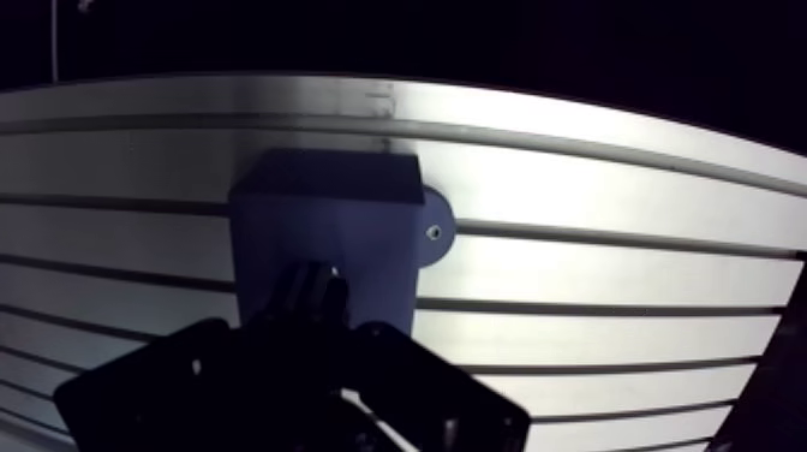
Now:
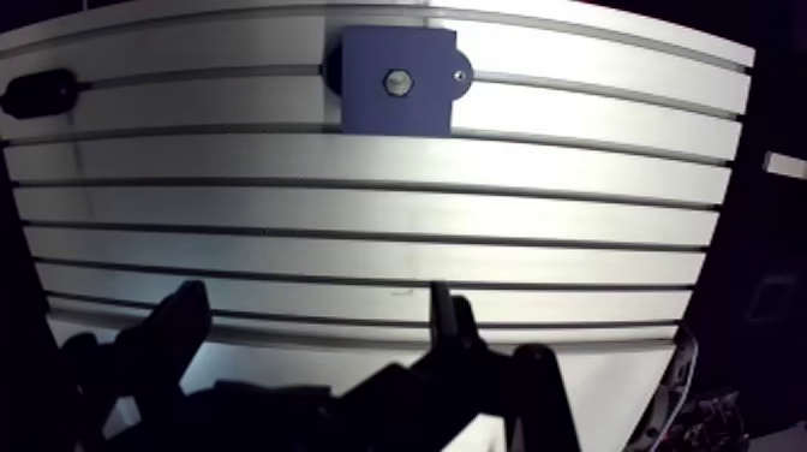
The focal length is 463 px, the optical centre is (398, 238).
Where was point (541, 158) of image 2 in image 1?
[542, 330]
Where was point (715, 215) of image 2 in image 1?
[750, 367]
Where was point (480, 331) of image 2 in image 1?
out of view
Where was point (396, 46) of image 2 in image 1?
[320, 228]
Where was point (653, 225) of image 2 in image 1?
[673, 389]
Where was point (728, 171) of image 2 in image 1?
[776, 318]
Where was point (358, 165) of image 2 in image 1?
hidden
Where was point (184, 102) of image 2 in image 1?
[71, 232]
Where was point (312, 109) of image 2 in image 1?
[226, 262]
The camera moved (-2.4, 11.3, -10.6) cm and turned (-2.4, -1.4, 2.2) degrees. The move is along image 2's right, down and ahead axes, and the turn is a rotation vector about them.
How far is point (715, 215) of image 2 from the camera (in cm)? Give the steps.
Match in image 1: (750, 367)
Lens distortion: too large to triangulate
Depth ≈ 40.6 cm
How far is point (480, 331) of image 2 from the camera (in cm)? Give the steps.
Match in image 1: out of view, so can't triangulate
Depth ≈ 47.3 cm
